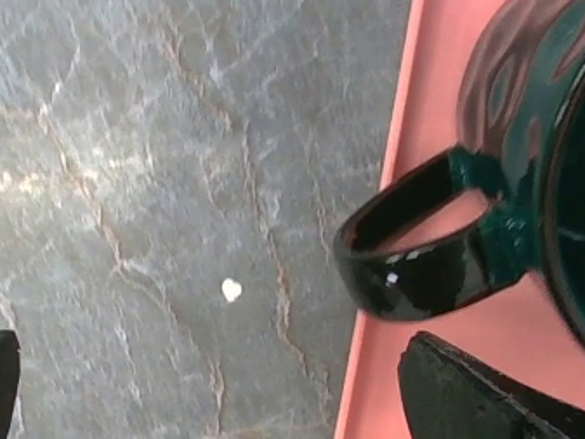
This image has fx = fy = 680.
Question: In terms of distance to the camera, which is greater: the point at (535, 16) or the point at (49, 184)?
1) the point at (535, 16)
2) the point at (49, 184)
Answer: 2

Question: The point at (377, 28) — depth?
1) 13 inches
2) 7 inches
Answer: 2

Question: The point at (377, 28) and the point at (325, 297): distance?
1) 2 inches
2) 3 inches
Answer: 2

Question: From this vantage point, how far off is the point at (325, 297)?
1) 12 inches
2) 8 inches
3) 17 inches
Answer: 2

